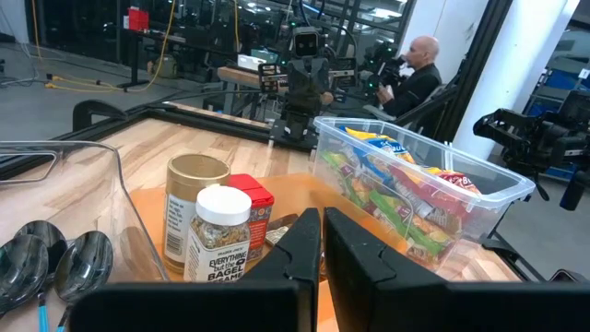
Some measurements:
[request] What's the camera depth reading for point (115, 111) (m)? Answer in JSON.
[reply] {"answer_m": 0.62}
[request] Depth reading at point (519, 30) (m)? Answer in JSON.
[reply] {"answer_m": 3.36}
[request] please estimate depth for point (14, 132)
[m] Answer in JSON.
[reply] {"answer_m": 2.29}
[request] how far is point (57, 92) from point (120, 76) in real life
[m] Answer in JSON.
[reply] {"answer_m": 1.12}
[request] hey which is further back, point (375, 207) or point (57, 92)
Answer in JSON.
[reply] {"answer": "point (57, 92)"}
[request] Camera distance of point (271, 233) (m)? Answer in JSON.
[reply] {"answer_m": 0.40}
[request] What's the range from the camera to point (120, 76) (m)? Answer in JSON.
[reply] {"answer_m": 4.28}
